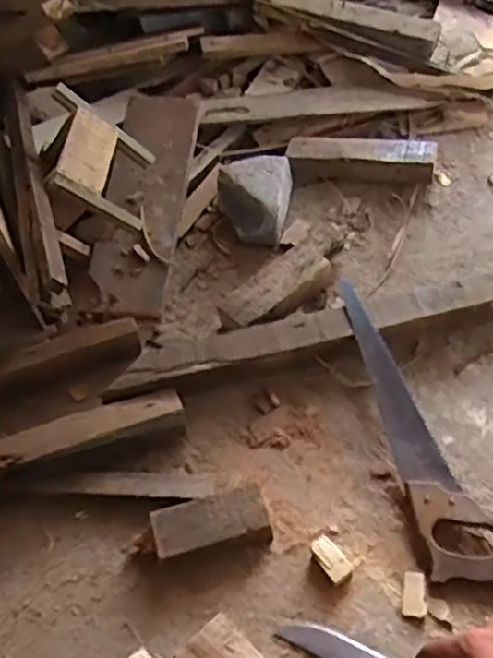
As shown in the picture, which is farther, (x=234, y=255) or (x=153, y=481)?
(x=234, y=255)

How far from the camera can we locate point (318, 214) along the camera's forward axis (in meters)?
1.103

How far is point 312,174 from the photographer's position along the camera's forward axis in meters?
1.116

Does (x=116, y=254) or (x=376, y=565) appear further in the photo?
(x=116, y=254)

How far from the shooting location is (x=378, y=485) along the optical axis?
80.9cm

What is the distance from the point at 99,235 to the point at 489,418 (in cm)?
60.9

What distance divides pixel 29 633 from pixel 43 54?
3.047 feet

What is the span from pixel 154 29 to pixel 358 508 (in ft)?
3.253

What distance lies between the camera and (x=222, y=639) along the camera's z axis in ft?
2.211

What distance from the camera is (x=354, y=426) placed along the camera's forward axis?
2.794 feet

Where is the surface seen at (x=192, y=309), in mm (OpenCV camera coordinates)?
(-79, -28, 1008)

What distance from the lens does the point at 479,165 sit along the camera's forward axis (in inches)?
43.85

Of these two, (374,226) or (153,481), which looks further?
(374,226)

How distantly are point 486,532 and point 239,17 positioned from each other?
39.73 inches

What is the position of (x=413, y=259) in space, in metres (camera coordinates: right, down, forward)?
(0.250, -0.104, 1.028)

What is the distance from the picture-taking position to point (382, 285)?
1.007 m

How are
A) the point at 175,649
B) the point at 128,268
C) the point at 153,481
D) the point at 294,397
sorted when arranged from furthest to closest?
1. the point at 128,268
2. the point at 294,397
3. the point at 153,481
4. the point at 175,649

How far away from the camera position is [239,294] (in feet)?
3.098

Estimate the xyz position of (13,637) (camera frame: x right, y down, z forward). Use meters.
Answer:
(-0.253, 0.334, 0.737)

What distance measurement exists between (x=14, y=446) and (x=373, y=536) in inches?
16.91

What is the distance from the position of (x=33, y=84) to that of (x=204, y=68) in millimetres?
298

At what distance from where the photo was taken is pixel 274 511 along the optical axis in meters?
0.801

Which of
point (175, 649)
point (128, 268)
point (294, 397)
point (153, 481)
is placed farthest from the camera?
point (128, 268)
